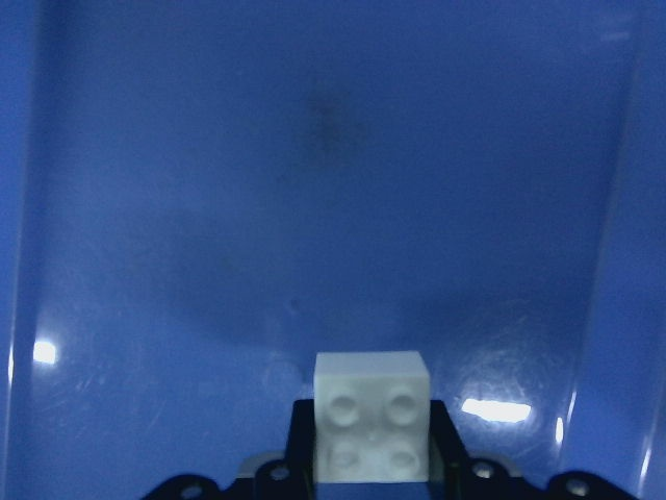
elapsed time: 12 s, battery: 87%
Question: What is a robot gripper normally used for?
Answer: It is normally used for grasping and moving objects.

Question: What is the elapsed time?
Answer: The elapsed time is 12 s.

Question: From the camera's viewpoint, is the spot at (19, 47) closer in than the spot at (409, 453)? (yes/no)
Answer: No.

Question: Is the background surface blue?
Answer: Yes, the surface is blue.

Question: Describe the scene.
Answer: A pale block with round bumps sits between dark gripper fingers at the bottom of the view. Behind it is a smooth surface with raised edges at the sides, a faint dark smudge and a few bright reflections.

